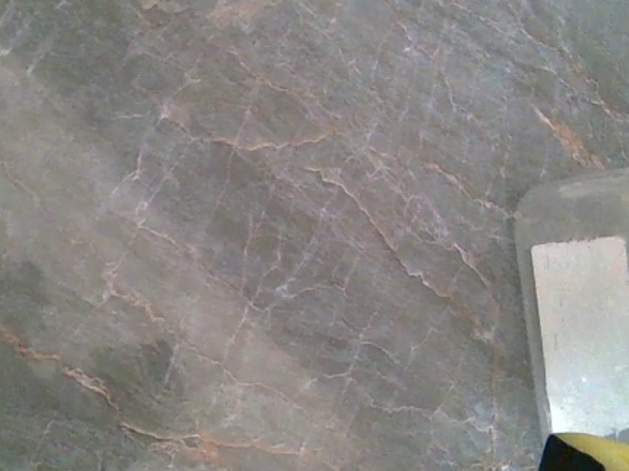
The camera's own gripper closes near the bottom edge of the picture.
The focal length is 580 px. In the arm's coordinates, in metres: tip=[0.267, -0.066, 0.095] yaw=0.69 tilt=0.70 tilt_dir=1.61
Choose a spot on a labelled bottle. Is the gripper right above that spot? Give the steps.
Labelled bottle: pixel (619, 247)
Spot straight below the gripper: (125, 393)
Error right in the image ≈ 0.161 m
Error up in the image ≈ 0.043 m
Image right, in the arm's axes = (cos(yaw), sin(yaw)) = (cos(0.69), sin(0.69)) = (0.771, 0.637)
Image up, in the arm's axes = (-sin(yaw), cos(yaw)) = (-0.637, 0.771)
Move = error right × image right + error up × image up = 0.161 × (0.771, 0.637) + 0.043 × (-0.637, 0.771) = (0.097, 0.136) m
Target = tip + move = (0.267, -0.066) + (0.097, 0.136) = (0.364, 0.070) m
Length of the move = √(0.097² + 0.136²) = 0.167 m
Lined up (within 0.02 m)? 0.167 ≥ 0.02, so no
